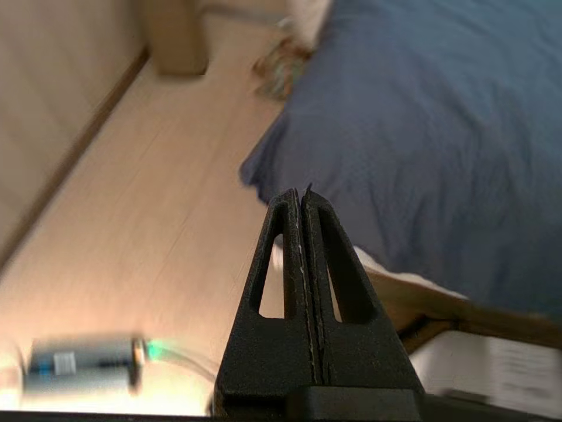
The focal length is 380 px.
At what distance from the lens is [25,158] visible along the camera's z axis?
95.3cm

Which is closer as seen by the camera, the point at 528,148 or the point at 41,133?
the point at 528,148

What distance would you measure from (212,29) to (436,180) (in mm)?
1189

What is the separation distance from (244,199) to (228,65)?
1.674 feet

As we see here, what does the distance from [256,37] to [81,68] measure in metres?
0.59

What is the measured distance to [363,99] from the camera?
1.394 feet

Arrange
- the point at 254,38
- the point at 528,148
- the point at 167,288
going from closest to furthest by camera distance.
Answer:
the point at 528,148
the point at 167,288
the point at 254,38

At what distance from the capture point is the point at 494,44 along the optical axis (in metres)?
0.45

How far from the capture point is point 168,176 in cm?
106.8

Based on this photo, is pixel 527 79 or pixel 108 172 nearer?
pixel 527 79

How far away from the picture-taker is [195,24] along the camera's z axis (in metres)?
1.10

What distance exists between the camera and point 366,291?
91mm

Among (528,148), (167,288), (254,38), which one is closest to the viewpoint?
(528,148)

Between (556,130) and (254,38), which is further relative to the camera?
(254,38)

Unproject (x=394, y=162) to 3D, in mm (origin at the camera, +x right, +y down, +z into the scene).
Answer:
(120, -51, 411)

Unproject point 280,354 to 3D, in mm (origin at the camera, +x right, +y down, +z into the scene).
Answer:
(0, 28, 75)

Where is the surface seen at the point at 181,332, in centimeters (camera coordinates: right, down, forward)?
(-23.2, 28.0, 86.6)

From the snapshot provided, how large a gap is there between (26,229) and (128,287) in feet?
1.14

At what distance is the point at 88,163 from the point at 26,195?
0.18 meters

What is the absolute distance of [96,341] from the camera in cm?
85.1

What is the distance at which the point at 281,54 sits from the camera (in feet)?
4.13

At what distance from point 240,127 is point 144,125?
0.29 meters

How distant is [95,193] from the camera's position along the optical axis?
41.12 inches
